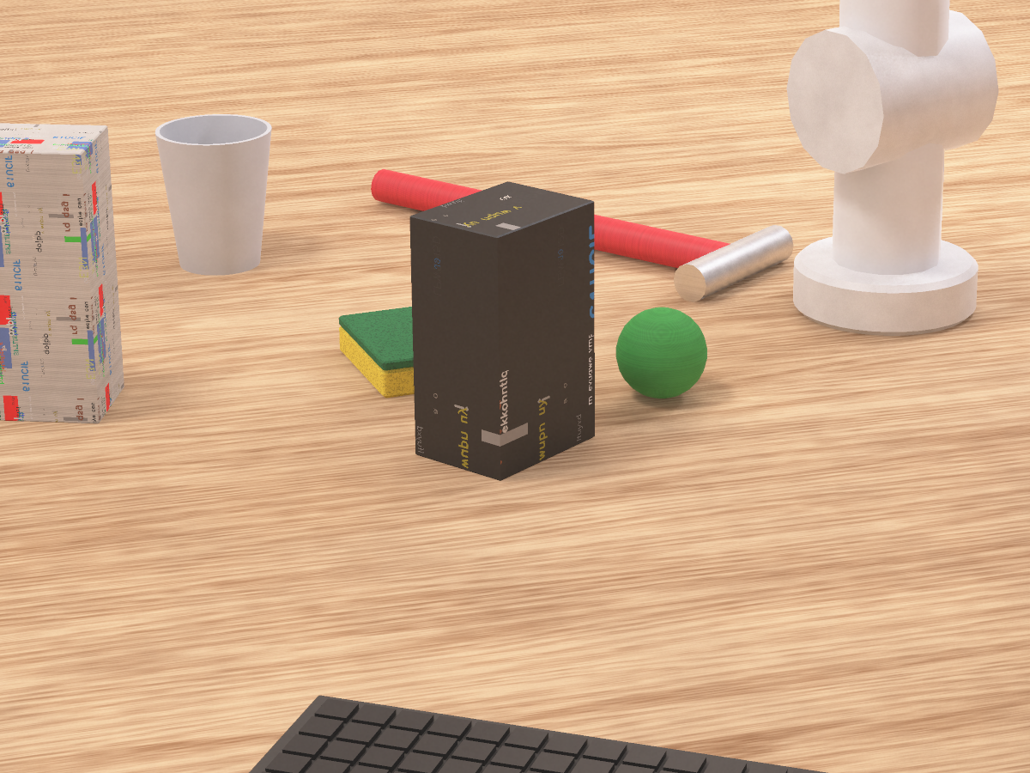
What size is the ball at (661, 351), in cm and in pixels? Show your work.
Real size: about 5.6 cm
Endpoints: (661, 307), (661, 398)
Size in the image = 398 - 307 = 91 px
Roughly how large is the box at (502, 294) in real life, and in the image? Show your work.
Real size: about 17.6 cm
Endpoints: (502, 184), (502, 479)
Size in the image = 479 - 184 = 295 px
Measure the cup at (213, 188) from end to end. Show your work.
Real size: about 12.0 cm
Endpoints: (213, 114), (213, 275)
Size in the image = 275 - 114 = 161 px
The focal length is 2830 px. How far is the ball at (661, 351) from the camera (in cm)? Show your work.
Distance = focal length * real size / size in the image = 2830 * 5.6 / 91 = 174.2 cm
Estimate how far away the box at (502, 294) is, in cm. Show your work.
Distance = focal length * real size / size in the image = 2830 * 17.6 / 295 = 168.8 cm
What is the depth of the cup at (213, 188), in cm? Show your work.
Distance = focal length * real size / size in the image = 2830 * 12.0 / 161 = 210.9 cm
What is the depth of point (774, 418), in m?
1.73
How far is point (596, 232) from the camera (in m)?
2.03
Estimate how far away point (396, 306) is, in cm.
193.7
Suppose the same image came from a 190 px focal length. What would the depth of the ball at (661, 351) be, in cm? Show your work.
Distance = focal length * real size / size in the image = 190 * 5.6 / 91 = 11.7 cm
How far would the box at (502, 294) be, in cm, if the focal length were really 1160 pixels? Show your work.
Distance = focal length * real size / size in the image = 1160 * 17.6 / 295 = 69.2 cm
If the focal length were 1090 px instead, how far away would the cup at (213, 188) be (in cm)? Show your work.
Distance = focal length * real size / size in the image = 1090 * 12.0 / 161 = 81.2 cm
